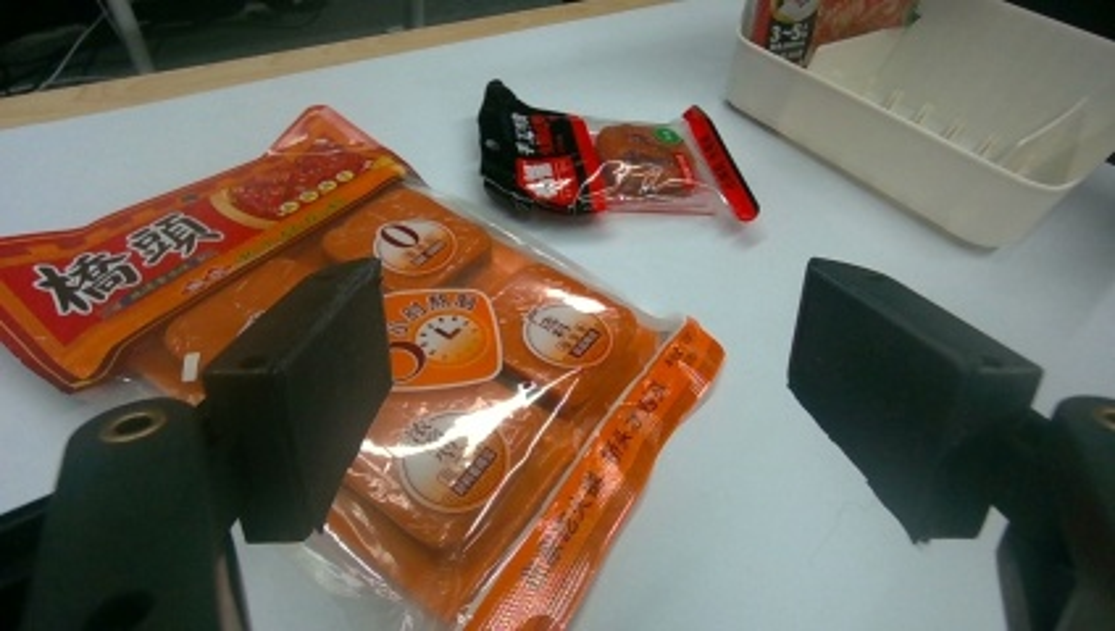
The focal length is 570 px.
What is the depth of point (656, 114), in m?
0.407
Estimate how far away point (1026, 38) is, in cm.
37.5
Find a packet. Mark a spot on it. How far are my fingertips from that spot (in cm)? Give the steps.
Where the fingertips would meet: pixel (582, 291), depth ≈ 10.8 cm
Packet: pixel (566, 164), depth ≈ 32.3 cm
Forward = object depth - fingertip depth = 32.3 - 10.8 = 21.5 cm
Right of the fingertips ≈ 0.1 cm
Down from the fingertips ≈ -8.1 cm
Total distance = √(forward² + right² + down²) = √(21.5² + 0.1² + (-8.1)²) = 23.0 cm
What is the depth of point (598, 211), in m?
0.300
